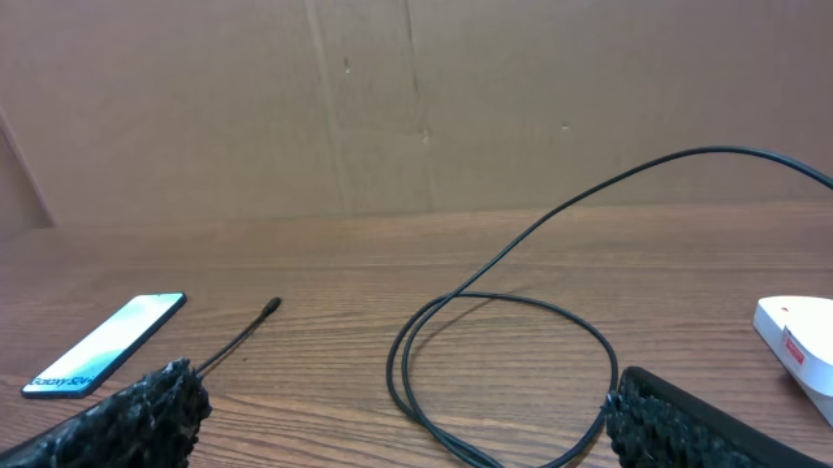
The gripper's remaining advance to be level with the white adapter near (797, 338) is 5.8 in.
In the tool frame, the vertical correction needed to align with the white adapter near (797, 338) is 4.1 in down.
